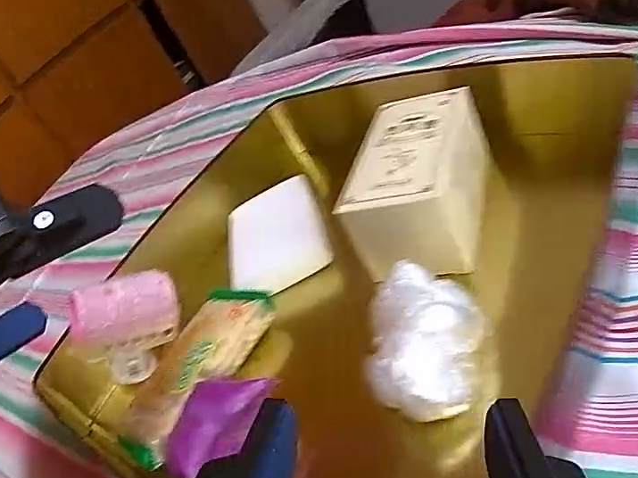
Query: Suppose this picture is shown in a mirrored, selfie-style preview. Does the white block at [277, 236] appear on the right or left side of the pink roller?
Result: left
Query: Rebuilding this photo as paper cutout layers, should the cotton ball be placed behind the white block at [277, 236]?
Result: no
Query: If a box is put right beside the cotton ball on its left-hand side in the picture, is it horizontally closer to the purple sachet at [215, 424] than the cotton ball is?
Result: yes
Query: Dragging both straight at the camera, does the cotton ball reach it after the pink roller?
Result: no
Query: Is it untrue that the white block at [277, 236] is not left of the cotton ball?
Result: yes
